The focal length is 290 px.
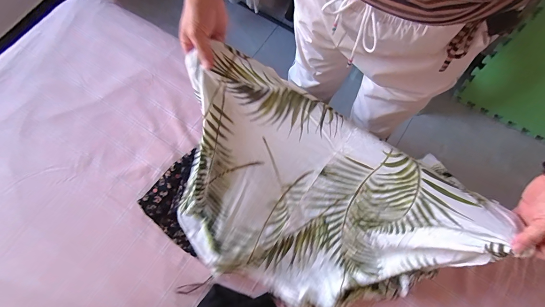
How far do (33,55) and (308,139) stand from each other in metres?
0.86

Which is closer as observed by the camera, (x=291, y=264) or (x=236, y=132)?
(x=236, y=132)

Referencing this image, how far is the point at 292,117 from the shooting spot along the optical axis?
19.74 inches

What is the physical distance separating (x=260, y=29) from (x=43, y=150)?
1051mm

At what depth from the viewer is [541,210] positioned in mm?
386

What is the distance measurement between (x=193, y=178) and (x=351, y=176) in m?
0.35

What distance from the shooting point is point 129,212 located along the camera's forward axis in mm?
700

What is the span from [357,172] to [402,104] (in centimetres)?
23.7

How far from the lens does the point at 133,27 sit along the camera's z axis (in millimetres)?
907

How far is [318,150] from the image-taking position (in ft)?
1.72

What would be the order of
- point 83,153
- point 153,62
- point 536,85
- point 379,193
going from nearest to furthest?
point 379,193 → point 83,153 → point 153,62 → point 536,85

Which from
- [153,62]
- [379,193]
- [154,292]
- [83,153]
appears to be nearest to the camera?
[379,193]

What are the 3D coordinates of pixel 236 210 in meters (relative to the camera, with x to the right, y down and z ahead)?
(-0.076, 0.123, 0.618)

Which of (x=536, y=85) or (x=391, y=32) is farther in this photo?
(x=536, y=85)

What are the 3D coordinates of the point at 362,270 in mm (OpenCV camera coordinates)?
(192, 249, 594)

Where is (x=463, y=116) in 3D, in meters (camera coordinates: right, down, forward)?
(0.863, -0.165, 1.270)

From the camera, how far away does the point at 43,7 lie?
151.1cm

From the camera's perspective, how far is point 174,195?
689 millimetres

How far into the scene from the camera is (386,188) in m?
0.50

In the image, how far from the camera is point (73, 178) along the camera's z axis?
73.0 centimetres

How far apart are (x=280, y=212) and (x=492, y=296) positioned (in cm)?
50.4

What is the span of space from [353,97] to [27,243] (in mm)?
1198
